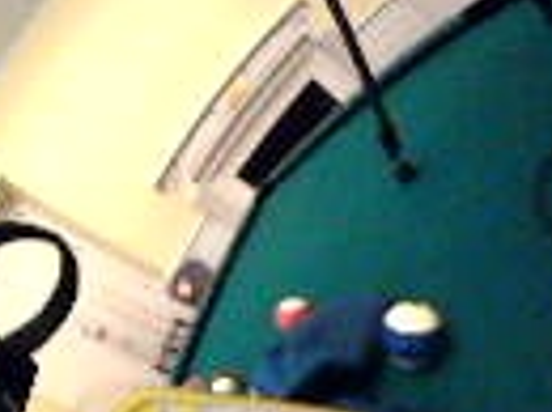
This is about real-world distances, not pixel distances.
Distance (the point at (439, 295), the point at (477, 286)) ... 4.4 centimeters.
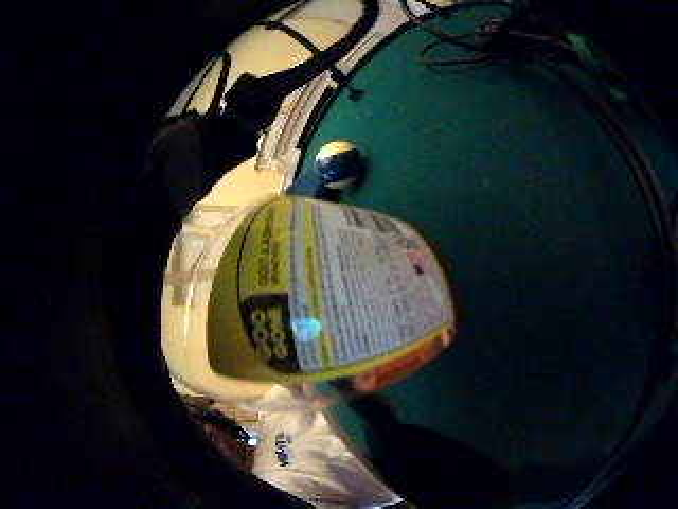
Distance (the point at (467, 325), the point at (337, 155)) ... 19.6 centimeters.
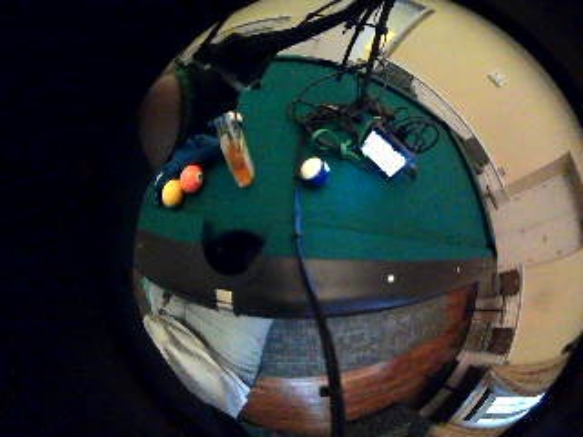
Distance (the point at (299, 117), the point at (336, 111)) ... 11.2 centimeters.
